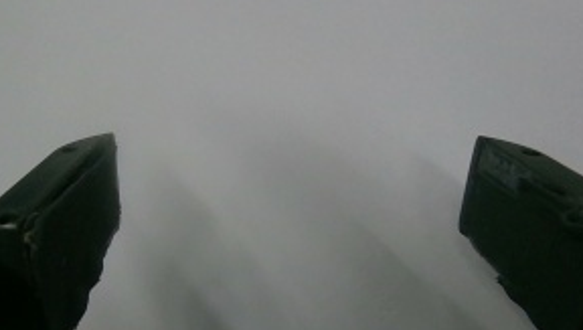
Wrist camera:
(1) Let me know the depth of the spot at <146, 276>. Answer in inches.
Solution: 4.7 in.
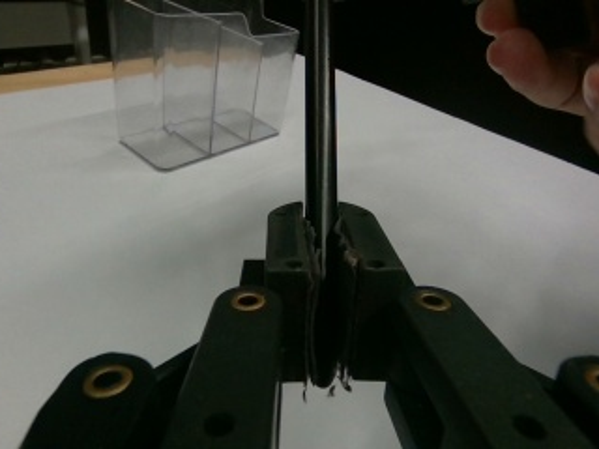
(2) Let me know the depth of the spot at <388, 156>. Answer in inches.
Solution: 14.4 in.
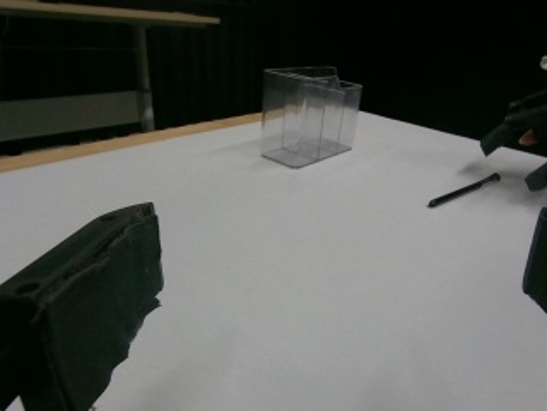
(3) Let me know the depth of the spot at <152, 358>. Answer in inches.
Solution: 7.5 in.
